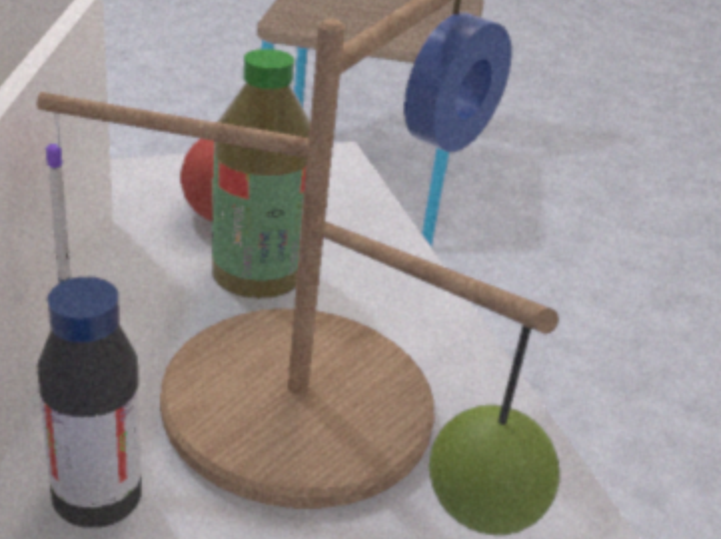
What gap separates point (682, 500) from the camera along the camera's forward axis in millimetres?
1546

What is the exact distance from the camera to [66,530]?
43.3cm

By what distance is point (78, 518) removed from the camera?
16.99 inches

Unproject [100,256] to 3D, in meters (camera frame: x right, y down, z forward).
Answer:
(-0.177, -0.009, 0.620)

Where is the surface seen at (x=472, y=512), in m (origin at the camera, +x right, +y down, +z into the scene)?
(0.035, 0.077, 0.303)

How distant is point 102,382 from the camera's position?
1.280ft

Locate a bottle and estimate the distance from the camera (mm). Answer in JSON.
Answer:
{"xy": [90, 406], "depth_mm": 392}

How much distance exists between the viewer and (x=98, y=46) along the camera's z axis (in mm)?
569

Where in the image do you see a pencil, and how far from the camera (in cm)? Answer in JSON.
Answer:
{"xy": [58, 210], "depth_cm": 46.5}

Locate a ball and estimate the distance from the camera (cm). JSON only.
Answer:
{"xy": [494, 470], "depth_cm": 29.9}

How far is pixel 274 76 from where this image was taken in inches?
20.94

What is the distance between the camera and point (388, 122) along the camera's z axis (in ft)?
8.53

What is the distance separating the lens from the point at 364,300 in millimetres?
612
